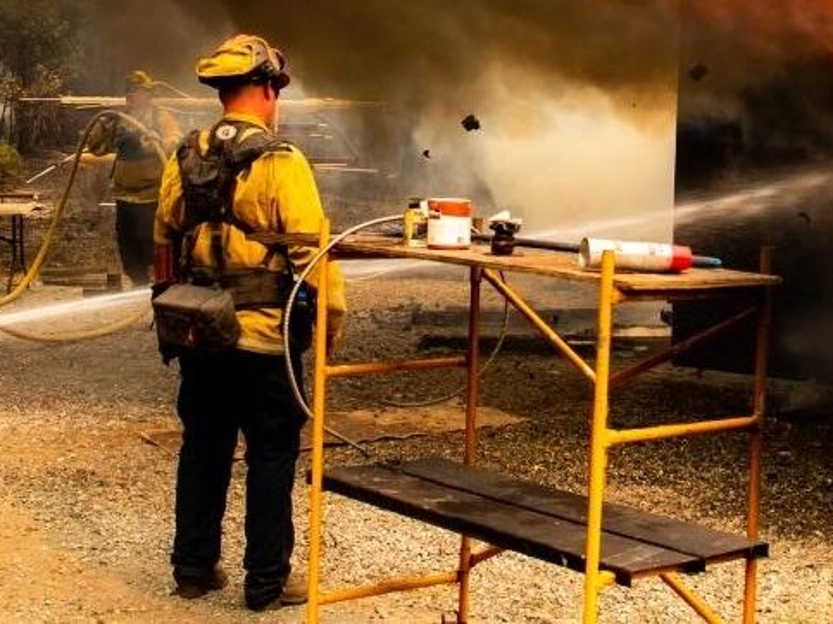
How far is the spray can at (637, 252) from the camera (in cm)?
293.2
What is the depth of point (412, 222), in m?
3.510
